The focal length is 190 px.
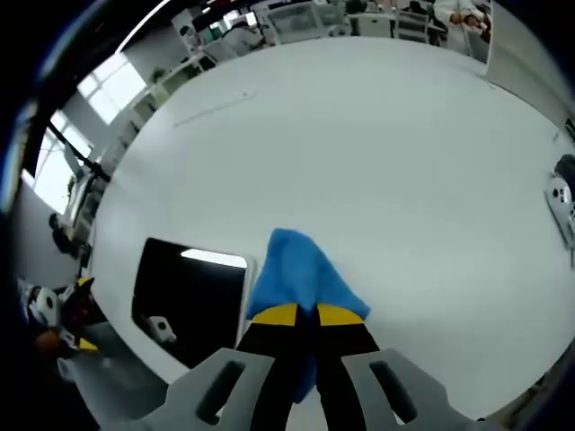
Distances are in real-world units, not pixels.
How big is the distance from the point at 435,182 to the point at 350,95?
222mm

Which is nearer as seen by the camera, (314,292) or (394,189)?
(314,292)

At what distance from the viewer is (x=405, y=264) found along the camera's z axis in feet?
0.515

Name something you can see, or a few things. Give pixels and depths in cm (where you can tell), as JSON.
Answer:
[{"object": "mirror", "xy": [183, 296]}, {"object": "cloth", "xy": [296, 277], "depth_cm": 11.7}]

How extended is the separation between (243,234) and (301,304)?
130 millimetres

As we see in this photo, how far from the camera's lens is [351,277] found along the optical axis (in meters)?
0.166

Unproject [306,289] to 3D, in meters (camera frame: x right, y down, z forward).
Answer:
(0.005, 0.043, 0.111)

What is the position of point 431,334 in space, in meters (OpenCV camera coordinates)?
(0.125, 0.107, 0.120)

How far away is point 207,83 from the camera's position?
0.582m

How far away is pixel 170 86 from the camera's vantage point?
8.055 feet

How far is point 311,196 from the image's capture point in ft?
0.699

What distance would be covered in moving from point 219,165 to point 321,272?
0.813 ft

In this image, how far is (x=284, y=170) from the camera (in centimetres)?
24.0

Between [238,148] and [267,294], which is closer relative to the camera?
[267,294]

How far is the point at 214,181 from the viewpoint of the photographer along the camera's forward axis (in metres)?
0.268

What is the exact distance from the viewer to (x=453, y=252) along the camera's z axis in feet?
0.477

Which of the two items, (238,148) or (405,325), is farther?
(238,148)

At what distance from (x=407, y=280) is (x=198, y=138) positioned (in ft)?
1.468
